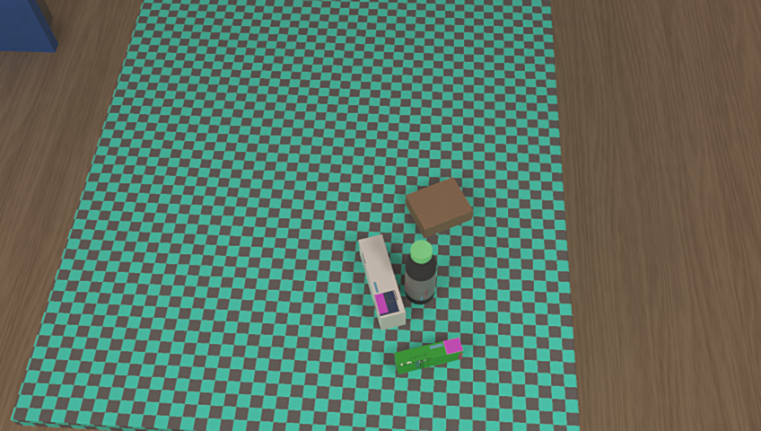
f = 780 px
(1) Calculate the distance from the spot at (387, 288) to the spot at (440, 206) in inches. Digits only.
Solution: 6.8
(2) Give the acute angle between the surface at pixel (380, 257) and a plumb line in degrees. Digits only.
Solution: 90
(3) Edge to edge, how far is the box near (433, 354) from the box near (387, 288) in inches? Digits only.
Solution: 2.0
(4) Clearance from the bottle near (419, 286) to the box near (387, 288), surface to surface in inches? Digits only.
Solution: 0.5
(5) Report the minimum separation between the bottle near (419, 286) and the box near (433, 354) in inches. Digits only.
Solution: 3.0
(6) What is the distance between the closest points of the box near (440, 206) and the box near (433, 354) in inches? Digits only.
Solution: 7.4
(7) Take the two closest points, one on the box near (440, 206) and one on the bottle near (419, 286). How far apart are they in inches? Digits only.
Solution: 2.8
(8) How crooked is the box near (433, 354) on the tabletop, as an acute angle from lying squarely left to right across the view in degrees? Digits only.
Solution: 14
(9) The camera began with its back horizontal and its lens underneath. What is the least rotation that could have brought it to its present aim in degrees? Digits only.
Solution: 32
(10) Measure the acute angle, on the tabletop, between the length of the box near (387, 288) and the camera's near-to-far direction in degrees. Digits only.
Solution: 12
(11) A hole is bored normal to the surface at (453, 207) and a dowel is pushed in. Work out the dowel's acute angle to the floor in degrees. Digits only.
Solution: 90
